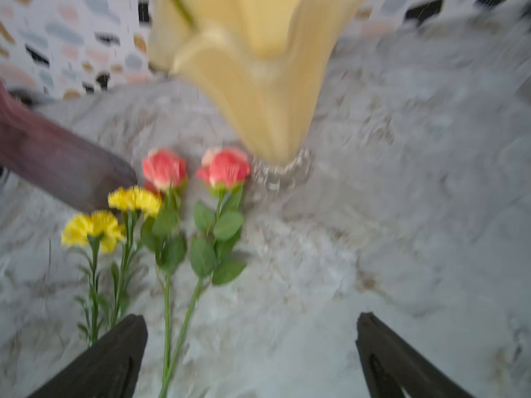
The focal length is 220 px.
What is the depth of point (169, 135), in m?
0.411
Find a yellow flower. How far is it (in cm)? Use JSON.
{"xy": [135, 198], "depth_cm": 31.9}
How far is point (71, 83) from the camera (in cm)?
52.2
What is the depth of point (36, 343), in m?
0.327
